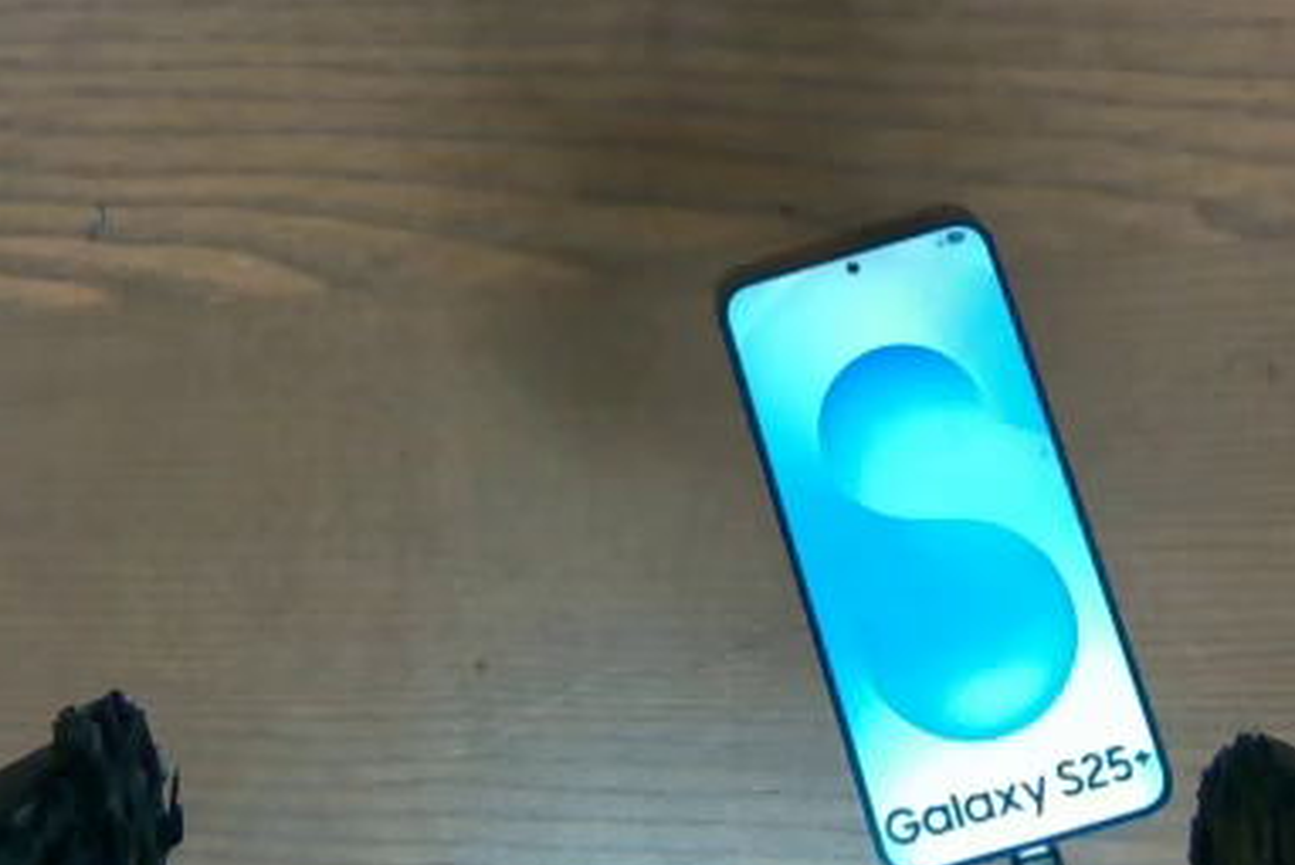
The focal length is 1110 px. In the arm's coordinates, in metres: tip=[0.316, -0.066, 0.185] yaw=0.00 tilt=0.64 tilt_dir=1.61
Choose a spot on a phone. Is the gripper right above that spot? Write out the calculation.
Phone: pixel (937, 541)
Going straight down, the gripper lands at: (692, 675)
Error right in the image ~ 0.062 m
Error up in the image ~ 0.035 m
Image right, in the arm's axes = (cos(yaw), sin(yaw)) = (cos(0.00), sin(0.00)) = (1.000, 0.000)
Image up, in the arm's axes = (-sin(yaw), cos(yaw)) = (0.000, 1.000)
Move = error right * image right + error up * image up = 0.062 * (1.000, 0.000) + 0.035 * (0.000, 1.000) = (0.062, 0.035) m
New position = tip + move = (0.316, -0.066) + (0.062, 0.035) = (0.378, -0.031) m
Distance to move = sqrt(0.062**2 + 0.035**2) = 0.071 m
Lined up (within 0.02 m)? 0.071 >= 0.02, so no
